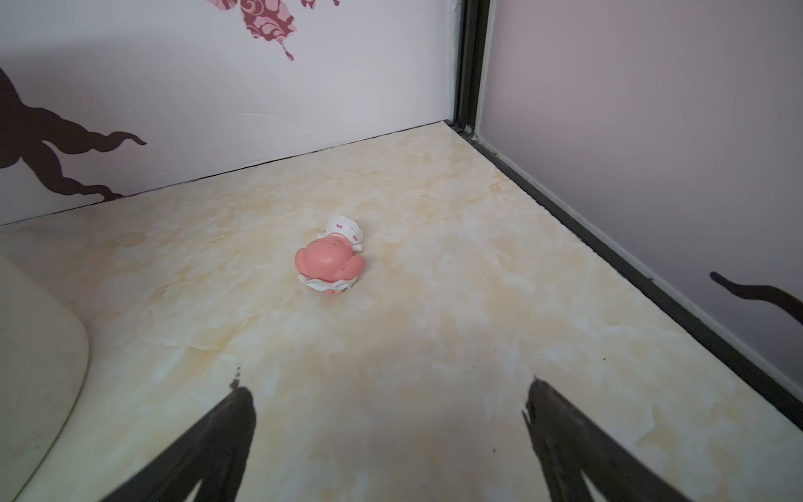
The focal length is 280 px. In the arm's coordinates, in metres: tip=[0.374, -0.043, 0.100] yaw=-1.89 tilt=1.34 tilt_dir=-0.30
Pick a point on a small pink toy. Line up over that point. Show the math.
Small pink toy: at (331, 262)
Where the gripper would land: (410, 477)
Gap right in the picture ~ -0.057 m
Gap up in the picture ~ 0.124 m
Picture right, in the arm's axes = (cos(yaw), sin(yaw)) = (cos(-1.89), sin(-1.89)) = (-0.314, -0.949)
Picture up, in the arm's axes = (-sin(yaw), cos(yaw)) = (0.949, -0.314)
Move = gap right * picture right + gap up * picture up = -0.057 * (-0.314, -0.949) + 0.124 * (0.949, -0.314) = (0.136, 0.015) m
Target = tip + move = (0.374, -0.043) + (0.136, 0.015) = (0.510, -0.028) m
Distance to move = sqrt(0.136**2 + 0.015**2) = 0.137 m
Lined up already (within 0.02 m)? 0.137 >= 0.02, so no
